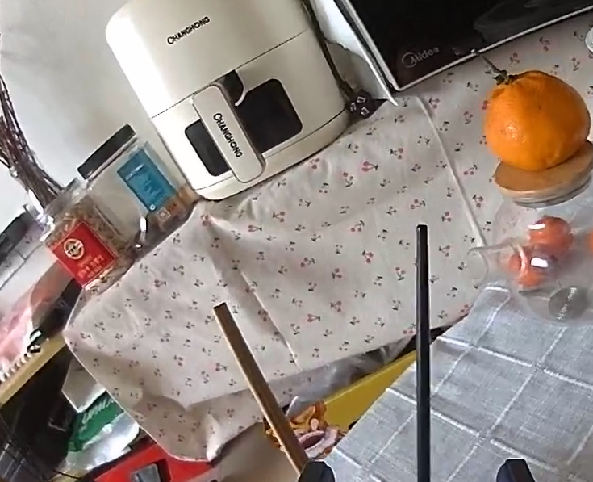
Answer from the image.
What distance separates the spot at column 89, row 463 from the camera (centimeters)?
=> I'd say 77.0 cm.
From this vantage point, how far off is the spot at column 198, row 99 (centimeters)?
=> About 51.1 cm.
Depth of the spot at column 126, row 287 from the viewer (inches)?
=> 25.9 in.
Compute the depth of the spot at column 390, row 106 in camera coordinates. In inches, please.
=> That's 22.9 in.
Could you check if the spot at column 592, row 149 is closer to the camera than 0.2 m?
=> No.
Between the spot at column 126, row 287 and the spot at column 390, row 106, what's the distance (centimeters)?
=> Roughly 41.2 cm in a straight line.
